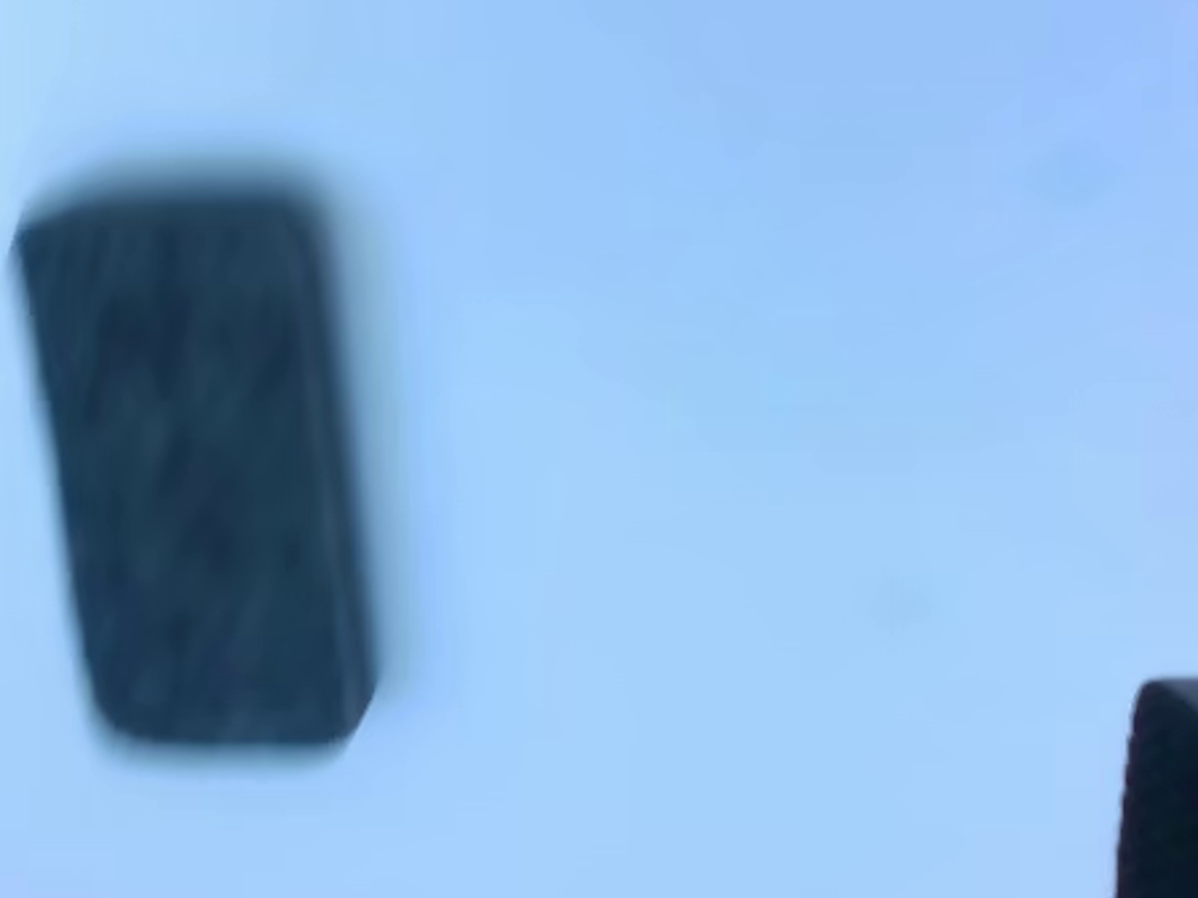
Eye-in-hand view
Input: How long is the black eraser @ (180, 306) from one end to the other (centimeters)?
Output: The object referred to as the black eraser @ (180, 306) is roughly 10.6 cm long.
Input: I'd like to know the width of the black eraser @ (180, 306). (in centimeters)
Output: The span of the black eraser @ (180, 306) from edge to edge is 5.4 cm.
